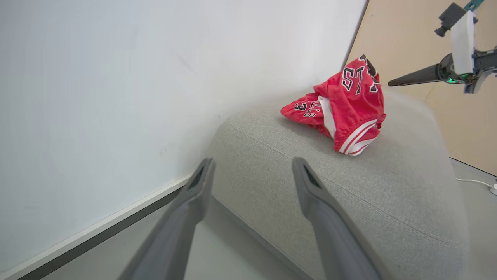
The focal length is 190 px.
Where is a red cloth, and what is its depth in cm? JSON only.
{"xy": [340, 110], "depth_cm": 36.0}
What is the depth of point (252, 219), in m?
0.47
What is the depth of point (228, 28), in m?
0.52
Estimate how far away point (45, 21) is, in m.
0.26
